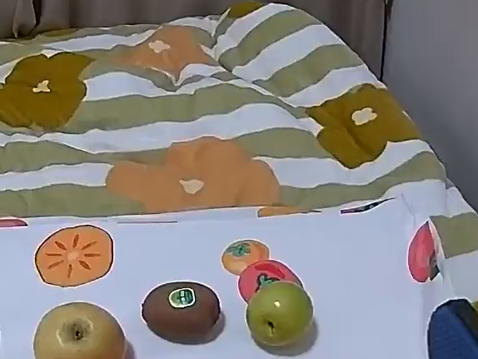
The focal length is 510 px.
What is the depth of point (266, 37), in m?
1.195
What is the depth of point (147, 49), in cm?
123.1
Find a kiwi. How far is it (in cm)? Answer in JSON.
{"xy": [176, 309], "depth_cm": 40.1}
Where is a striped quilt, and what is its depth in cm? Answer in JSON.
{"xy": [251, 106], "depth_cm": 98.0}
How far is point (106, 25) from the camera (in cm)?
145.6
